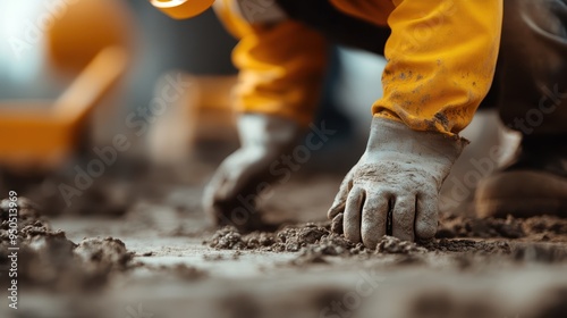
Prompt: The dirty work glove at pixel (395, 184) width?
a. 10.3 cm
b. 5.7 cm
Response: a

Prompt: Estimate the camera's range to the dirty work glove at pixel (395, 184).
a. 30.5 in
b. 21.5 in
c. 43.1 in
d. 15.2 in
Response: c

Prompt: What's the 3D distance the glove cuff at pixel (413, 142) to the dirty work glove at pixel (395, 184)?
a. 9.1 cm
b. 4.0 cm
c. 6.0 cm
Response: c

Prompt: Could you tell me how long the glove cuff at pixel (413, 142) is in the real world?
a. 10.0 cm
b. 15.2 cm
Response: a

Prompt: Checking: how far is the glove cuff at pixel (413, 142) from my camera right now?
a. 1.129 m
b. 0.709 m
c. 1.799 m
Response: a

